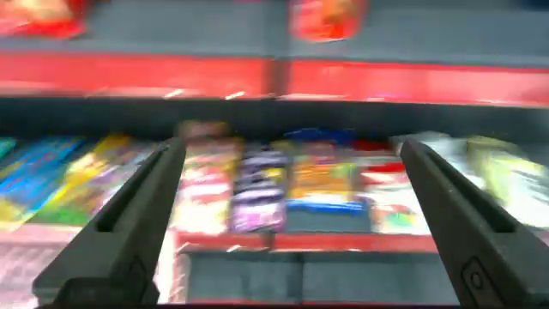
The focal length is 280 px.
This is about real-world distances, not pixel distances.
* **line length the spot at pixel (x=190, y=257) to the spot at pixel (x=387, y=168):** 682 mm
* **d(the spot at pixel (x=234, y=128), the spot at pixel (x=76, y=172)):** 390 mm
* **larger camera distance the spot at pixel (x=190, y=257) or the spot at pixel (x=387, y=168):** the spot at pixel (x=190, y=257)
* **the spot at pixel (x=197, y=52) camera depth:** 280 mm
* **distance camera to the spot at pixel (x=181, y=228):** 590 mm
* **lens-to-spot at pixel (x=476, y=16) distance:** 362 mm
